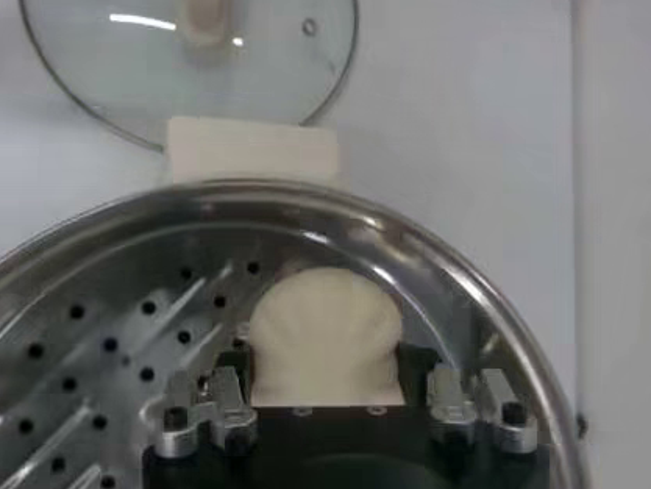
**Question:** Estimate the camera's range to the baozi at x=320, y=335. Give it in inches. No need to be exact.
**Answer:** 8

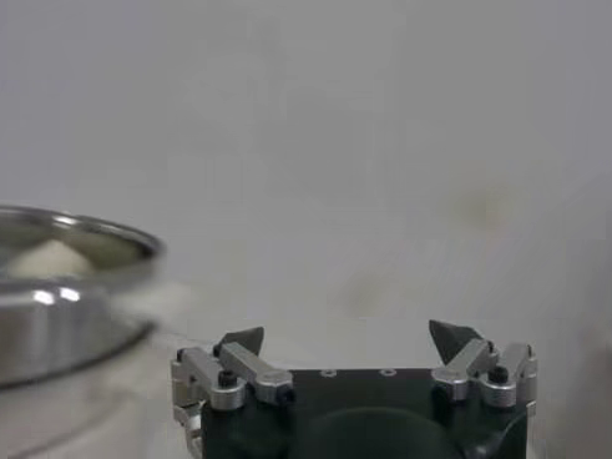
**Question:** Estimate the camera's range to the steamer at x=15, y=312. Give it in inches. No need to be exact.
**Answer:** 11

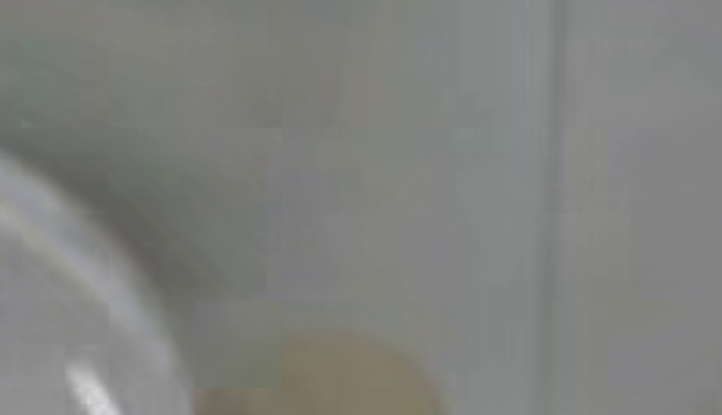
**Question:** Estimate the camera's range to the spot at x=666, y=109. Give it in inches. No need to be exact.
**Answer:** 19

